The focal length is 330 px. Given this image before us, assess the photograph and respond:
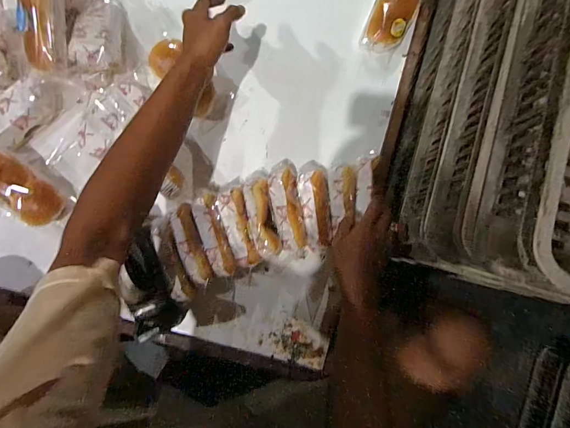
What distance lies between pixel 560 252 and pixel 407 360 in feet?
0.762

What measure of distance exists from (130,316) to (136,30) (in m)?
0.514

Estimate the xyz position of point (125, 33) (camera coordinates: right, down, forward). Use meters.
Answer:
(-0.285, -0.323, 0.577)

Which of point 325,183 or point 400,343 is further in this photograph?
point 325,183

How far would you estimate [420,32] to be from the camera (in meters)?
0.630

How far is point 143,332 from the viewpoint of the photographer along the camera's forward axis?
49.6 centimetres

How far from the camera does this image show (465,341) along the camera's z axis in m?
0.451

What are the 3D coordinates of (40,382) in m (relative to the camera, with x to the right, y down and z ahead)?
(-0.169, 0.115, 0.218)

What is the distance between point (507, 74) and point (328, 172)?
0.264 meters

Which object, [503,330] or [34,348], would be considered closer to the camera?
[34,348]

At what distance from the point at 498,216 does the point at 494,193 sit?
1.00 inches

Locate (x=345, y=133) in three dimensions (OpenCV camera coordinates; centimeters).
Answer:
(10.9, -14.7, 61.9)

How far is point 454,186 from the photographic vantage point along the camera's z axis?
46.9 centimetres

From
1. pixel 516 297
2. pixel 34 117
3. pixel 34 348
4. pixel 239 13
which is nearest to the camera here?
pixel 34 348

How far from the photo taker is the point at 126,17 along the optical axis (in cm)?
59.1

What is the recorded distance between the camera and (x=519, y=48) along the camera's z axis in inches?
15.51

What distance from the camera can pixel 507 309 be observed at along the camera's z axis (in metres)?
0.420

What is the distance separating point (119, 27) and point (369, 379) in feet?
2.295

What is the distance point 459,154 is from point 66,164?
63.0 centimetres

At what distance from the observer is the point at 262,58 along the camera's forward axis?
2.009 ft

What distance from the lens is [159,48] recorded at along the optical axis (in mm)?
569

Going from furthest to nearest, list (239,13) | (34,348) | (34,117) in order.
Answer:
(34,117), (239,13), (34,348)

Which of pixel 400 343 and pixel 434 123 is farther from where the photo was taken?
pixel 434 123
